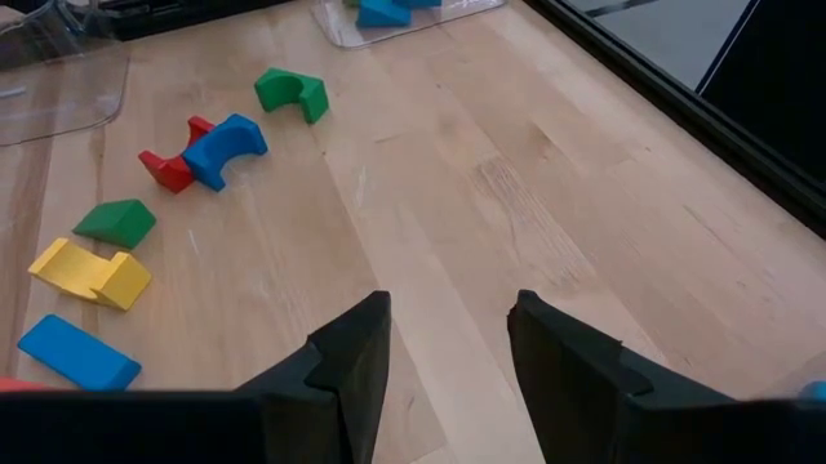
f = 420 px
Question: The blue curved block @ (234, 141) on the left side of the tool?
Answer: Yes.

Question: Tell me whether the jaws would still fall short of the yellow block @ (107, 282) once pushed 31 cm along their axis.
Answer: No.

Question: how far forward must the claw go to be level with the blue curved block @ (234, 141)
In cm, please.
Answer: 27 cm.

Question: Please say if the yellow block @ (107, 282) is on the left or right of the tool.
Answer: Left.

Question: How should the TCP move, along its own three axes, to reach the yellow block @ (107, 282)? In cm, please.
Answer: 21 cm to the left, then 7 cm down, then 15 cm forward.

